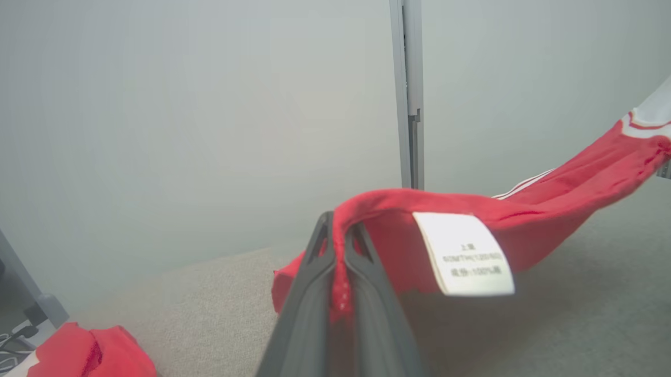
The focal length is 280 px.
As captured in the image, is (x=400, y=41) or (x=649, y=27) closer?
(x=400, y=41)

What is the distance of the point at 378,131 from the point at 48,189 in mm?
742

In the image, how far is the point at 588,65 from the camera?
740 mm

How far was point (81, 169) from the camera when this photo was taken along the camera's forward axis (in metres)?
0.592

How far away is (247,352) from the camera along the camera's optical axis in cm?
25.9

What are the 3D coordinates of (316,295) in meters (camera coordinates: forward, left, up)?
(0.070, 0.005, -0.027)

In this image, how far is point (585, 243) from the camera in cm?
31.5

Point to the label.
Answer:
[465, 253]

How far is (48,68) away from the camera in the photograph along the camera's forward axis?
20.71 inches

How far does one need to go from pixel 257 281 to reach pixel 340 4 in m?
0.572

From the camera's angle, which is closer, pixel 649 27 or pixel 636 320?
pixel 636 320

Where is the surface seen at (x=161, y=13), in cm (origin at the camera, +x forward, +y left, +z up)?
(54.1, 33.2, 33.5)

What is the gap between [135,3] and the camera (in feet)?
1.728

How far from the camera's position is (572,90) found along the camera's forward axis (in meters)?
0.759

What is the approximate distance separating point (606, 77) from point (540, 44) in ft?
0.876

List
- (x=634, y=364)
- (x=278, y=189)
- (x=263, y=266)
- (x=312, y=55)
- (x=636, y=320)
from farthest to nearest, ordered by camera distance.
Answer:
(x=278, y=189) > (x=312, y=55) > (x=263, y=266) > (x=636, y=320) > (x=634, y=364)

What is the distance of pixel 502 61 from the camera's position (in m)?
0.700

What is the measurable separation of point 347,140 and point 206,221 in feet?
1.293
